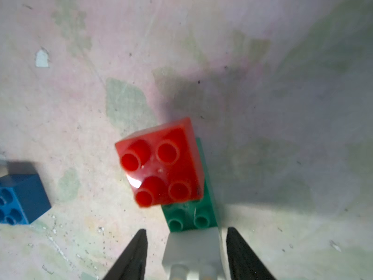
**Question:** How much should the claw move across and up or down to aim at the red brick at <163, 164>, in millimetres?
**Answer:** Left: 10 millimeters / up: 46 millimeters.

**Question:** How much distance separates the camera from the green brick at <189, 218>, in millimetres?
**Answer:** About 97 millimeters.

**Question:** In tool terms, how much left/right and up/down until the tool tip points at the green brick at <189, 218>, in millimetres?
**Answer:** Right: 4 millimeters / up: 6 millimeters.

